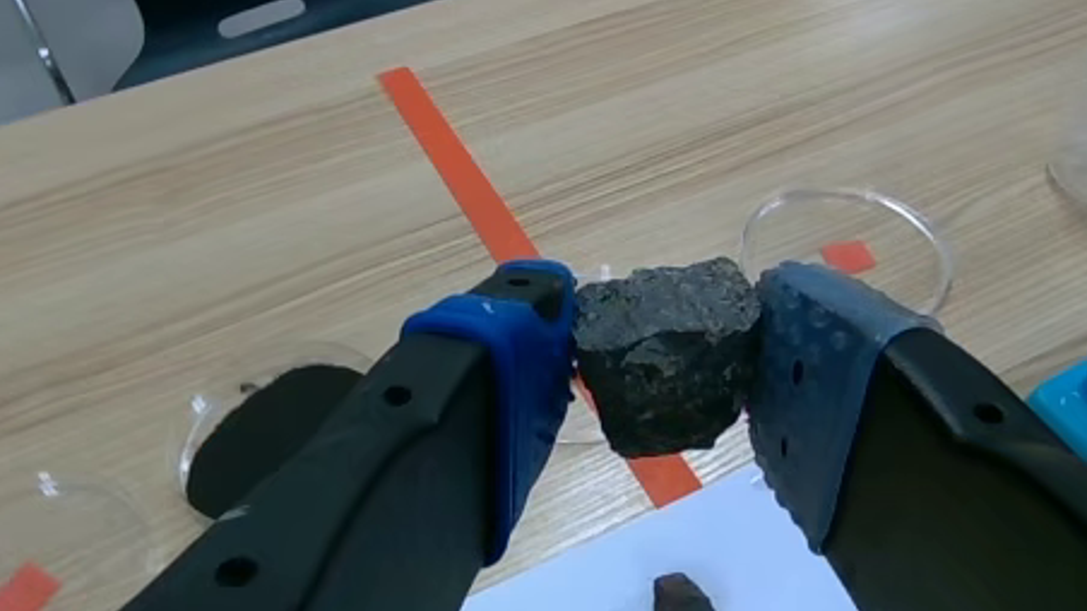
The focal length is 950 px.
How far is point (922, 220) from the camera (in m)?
0.446
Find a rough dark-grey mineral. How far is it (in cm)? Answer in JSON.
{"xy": [662, 333], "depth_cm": 12.9}
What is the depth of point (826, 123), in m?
0.501
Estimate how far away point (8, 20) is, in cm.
103.6
